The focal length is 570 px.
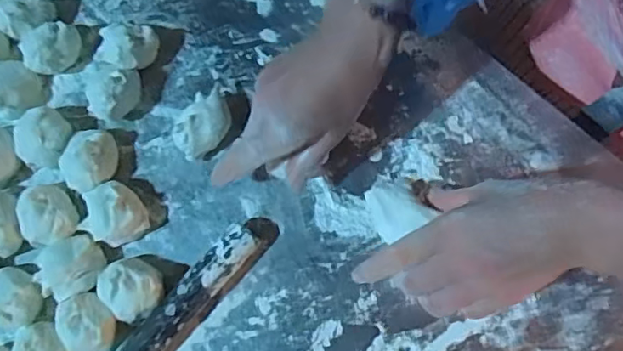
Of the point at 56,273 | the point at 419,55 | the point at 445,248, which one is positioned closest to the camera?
the point at 445,248

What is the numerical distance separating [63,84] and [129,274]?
0.190 meters

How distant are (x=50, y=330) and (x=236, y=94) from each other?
0.242m

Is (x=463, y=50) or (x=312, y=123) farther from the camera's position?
(x=463, y=50)

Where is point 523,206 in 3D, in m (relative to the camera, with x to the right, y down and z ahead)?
(0.137, 0.020, 0.365)

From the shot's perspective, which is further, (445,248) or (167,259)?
(167,259)

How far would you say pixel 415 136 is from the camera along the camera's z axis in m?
0.483

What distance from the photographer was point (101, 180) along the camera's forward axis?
465 mm

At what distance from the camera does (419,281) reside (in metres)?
0.398

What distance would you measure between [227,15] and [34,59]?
0.554 ft

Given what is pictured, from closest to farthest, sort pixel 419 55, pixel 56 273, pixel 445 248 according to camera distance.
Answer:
pixel 445 248 → pixel 56 273 → pixel 419 55

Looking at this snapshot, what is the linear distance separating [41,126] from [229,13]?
0.189 meters

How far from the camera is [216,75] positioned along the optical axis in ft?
1.653

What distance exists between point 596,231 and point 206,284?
0.275 meters

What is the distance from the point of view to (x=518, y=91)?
1.600 feet

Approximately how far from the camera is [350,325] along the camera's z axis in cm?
45.1

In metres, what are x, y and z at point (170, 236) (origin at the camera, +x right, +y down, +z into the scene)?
(-0.118, 0.051, 0.473)

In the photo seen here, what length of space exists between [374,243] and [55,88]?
31.1 centimetres

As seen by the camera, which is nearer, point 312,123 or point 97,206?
point 312,123

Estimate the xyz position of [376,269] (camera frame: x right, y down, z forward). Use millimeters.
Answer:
(47, 67, 405)

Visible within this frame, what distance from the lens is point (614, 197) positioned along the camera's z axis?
1.128ft

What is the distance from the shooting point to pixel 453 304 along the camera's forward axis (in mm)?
394

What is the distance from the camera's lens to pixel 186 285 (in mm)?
439
